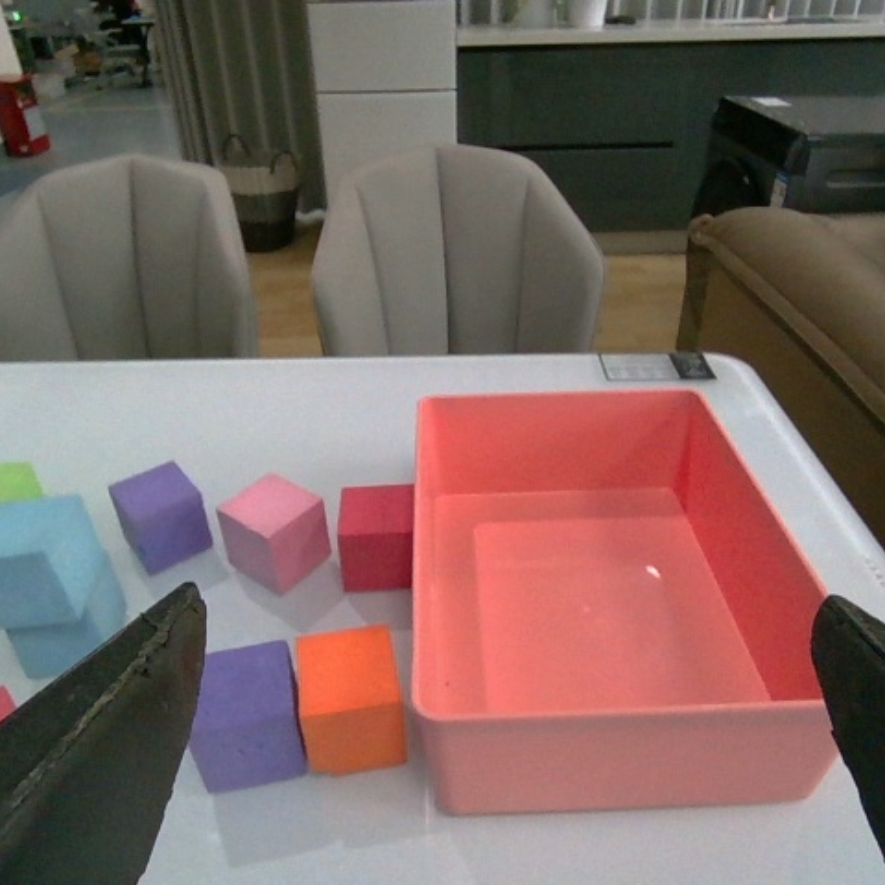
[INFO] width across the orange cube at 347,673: 5.8 centimeters
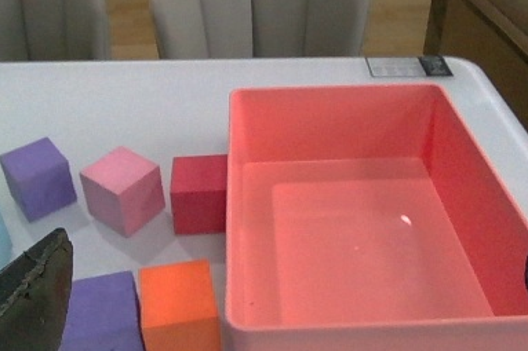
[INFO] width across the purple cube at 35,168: 6.6 centimeters
